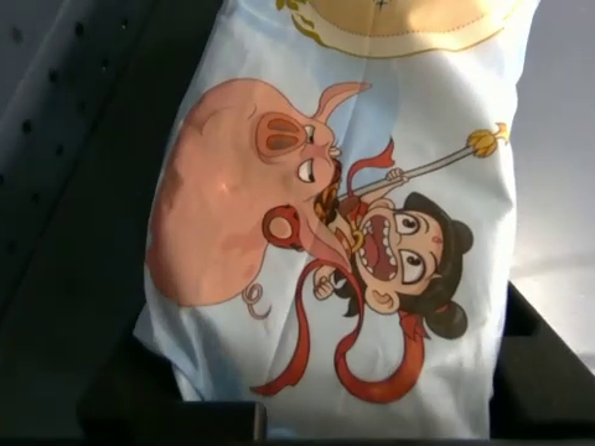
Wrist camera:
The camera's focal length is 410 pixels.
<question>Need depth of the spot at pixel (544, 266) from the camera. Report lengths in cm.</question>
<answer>19.2 cm.</answer>
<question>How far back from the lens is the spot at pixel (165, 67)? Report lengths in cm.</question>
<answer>21.7 cm.</answer>
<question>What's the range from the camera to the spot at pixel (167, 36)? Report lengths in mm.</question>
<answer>219 mm.</answer>
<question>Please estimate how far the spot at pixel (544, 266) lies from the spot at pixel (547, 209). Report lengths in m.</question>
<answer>0.029 m.</answer>
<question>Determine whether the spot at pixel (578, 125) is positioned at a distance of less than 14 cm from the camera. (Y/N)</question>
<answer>N.</answer>
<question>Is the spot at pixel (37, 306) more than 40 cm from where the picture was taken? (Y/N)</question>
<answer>N.</answer>
